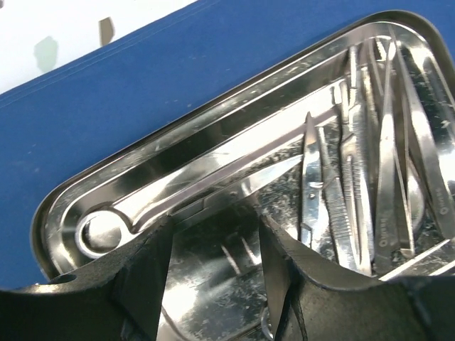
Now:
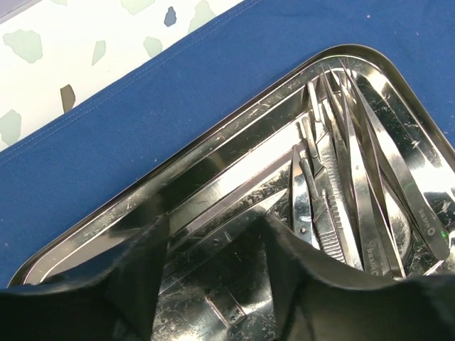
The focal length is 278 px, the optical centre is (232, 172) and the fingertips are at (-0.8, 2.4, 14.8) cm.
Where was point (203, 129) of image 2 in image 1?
[240, 81]
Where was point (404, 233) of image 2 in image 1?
[417, 209]
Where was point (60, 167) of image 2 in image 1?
[95, 100]
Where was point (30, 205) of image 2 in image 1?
[62, 135]
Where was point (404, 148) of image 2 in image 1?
[433, 126]
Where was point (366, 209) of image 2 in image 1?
[387, 180]
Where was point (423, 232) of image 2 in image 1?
[436, 210]
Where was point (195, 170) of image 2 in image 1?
[227, 121]
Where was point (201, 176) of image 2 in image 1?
[232, 127]
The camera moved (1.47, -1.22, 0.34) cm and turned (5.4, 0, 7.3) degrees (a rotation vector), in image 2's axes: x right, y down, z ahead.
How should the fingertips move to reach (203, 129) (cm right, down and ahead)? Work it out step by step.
In image 1: (240, 81)
Lens distortion: small
With the camera's turn undone = (240, 81) rotated by (-5.4, 0, -7.3) degrees = (230, 109)
Disparity in x = 230 - 203 = 27 px
Pixels from centre = 230 - 232 = -2 px
Depth = (focal length * move right - pixels from centre * move ahead) / disparity = (278 * 1.47 - (-2) * 0.34) / 27 = (408.66 - (-0.68)) / 27 = 409.34 / 27 = 15.2 cm
Right of the camera = (x - centre x) * depth / focal length = (203 - 232) * 15.2 / 278 = -1.6 cm
Down from the camera = (y - centre y) * depth / focal length = (129 - 172) * 15.2 / 278 = -2.4 cm
From the fingertips = (right, down, depth) - fingertips = (-1.6, -2.4, 15.2) - (-0.8, 2.4, 14.8) = (-0.8, -4.8, 0.4) cm
Between the fingers? no
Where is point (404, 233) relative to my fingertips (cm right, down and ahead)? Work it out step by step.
In image 1: (417, 209)
Lens distortion: small
With the camera's turn undone = (417, 209) rotated by (-5.4, 0, -7.3) degrees = (424, 212)
Disparity in y = 212 - 233 = -21 px
Pixels from centre = 212 - 172 = 40 px
Depth = (focal length * move down - pixels from centre * move ahead) / disparity = (278 * (-1.22) - 40 * 0.34) / (-21) = (-339.16 - 13.6) / (-21) = -352.76 / (-21) = 16.8 cm
Right of the camera = (x - centre x) * depth / focal length = (404 - 232) * 16.8 / 278 = 10.4 cm
Down from the camera = (y - centre y) * depth / focal length = (233 - 172) * 16.8 / 278 = 3.7 cm
From the fingertips = (right, down, depth) - fingertips = (10.4, 3.7, 16.8) - (-0.8, 2.4, 14.8) = (11.2, 1.3, 2.0) cm
Between the fingers? no
